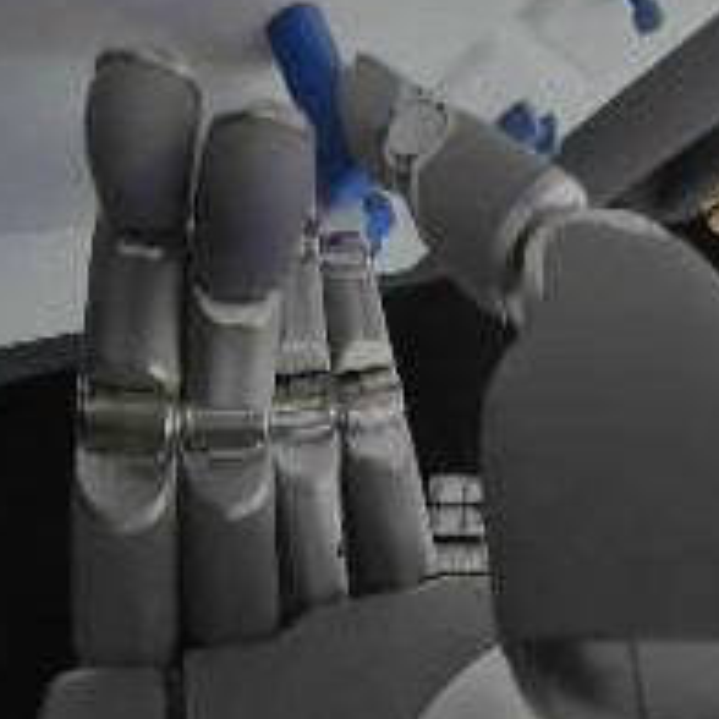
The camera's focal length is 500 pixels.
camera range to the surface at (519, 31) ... 18.1 cm
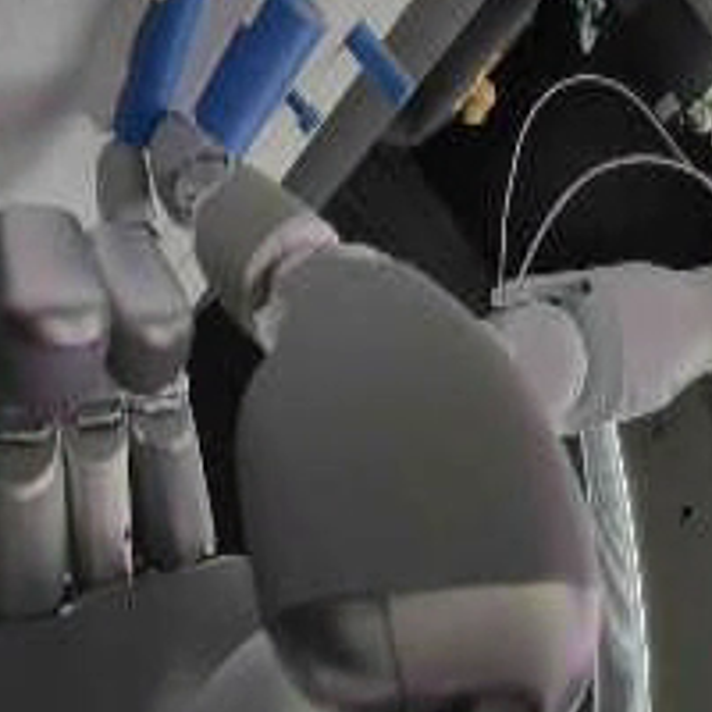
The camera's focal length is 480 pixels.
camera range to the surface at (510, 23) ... 131.9 cm
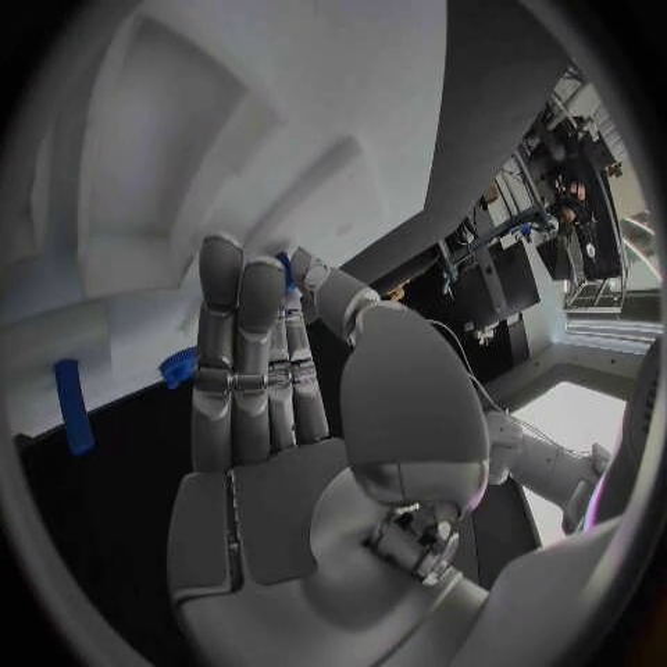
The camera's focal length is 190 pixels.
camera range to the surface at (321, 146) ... 6.5 cm
